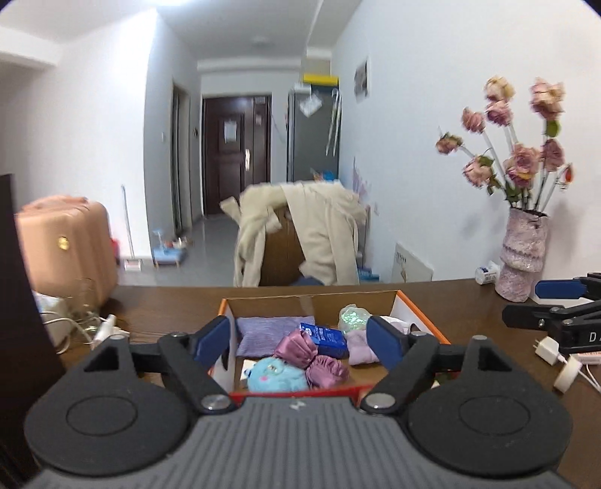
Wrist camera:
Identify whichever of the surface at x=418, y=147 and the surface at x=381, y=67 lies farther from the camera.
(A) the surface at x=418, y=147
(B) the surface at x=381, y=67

(B)

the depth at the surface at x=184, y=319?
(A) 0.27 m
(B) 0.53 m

(B)

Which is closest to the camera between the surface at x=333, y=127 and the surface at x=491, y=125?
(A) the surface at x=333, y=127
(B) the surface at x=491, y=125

(B)

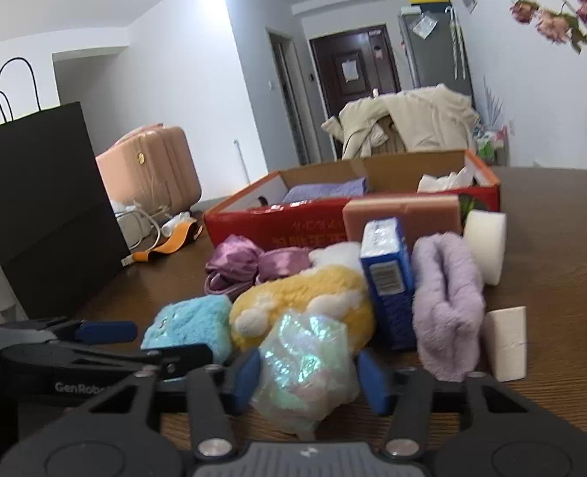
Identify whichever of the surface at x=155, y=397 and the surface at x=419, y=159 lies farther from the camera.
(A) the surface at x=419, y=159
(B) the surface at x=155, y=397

(A)

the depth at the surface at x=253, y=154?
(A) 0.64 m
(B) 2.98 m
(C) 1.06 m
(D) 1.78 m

(B)

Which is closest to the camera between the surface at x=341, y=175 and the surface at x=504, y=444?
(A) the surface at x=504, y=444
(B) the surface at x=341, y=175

(A)

